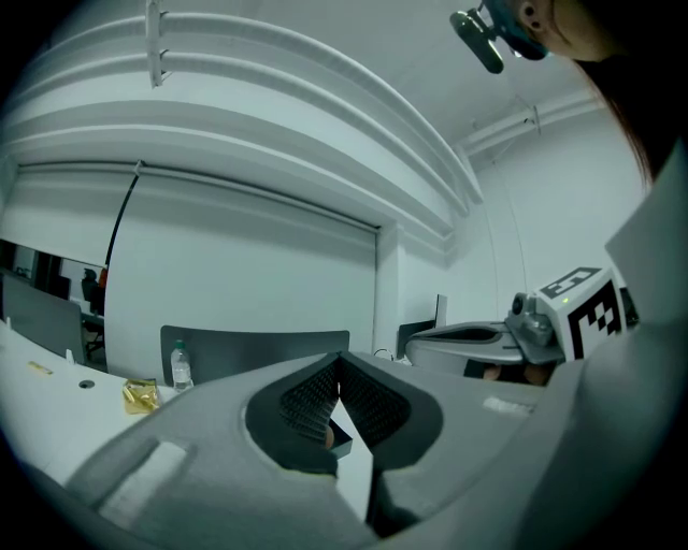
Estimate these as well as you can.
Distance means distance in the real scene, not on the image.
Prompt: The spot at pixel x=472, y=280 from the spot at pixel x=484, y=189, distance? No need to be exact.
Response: 1215 mm

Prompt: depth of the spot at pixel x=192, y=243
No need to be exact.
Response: 665 mm

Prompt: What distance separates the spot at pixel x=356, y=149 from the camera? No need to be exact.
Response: 958 mm

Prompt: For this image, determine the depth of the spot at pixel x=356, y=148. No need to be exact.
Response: 959 mm

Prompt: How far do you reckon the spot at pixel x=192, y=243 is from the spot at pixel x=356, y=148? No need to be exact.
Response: 1165 mm

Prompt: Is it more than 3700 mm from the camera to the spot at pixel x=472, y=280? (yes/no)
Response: No

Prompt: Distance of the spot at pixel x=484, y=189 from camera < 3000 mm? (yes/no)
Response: Yes

